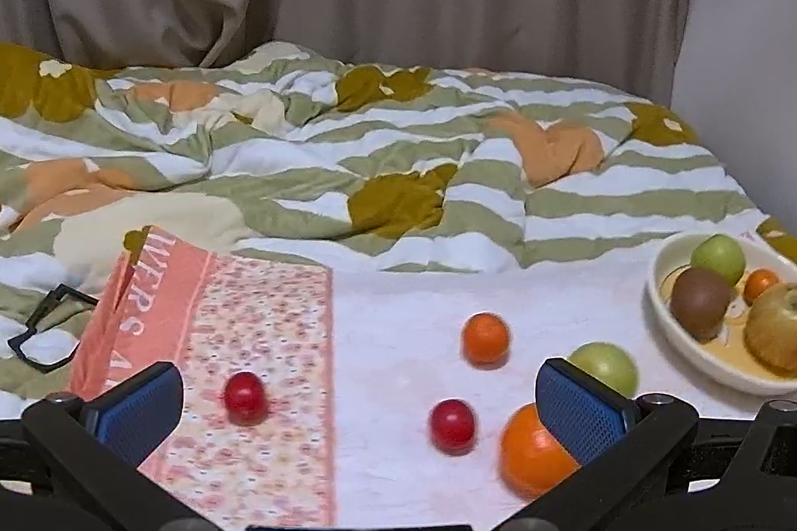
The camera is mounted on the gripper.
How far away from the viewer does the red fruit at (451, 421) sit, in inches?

13.7in

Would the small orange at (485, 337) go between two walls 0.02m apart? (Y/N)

N

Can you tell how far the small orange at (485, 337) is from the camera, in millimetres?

403mm

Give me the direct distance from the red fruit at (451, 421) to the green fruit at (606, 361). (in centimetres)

11.1cm

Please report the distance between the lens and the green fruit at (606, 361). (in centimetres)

35.3cm

